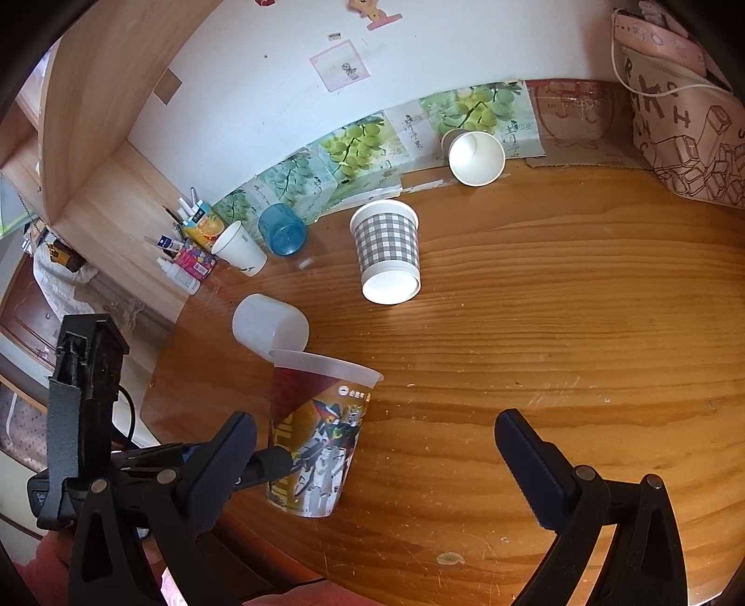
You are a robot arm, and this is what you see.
If a zoomed-in crop is centered on the white paper cup located at (x=474, y=154) and I want it on the blue cup located at (x=283, y=230) instead, which way do I slide the crop, right or left?
=> Left
If the arm is centered on the blue cup located at (x=283, y=230) and needs to be centered on the white paper cup located at (x=474, y=154), does it move left or right in the camera view?
=> Right
Would an on-camera flash light the blue cup located at (x=283, y=230) less strongly than the grey checked paper cup located at (x=384, y=228)?
=> Yes
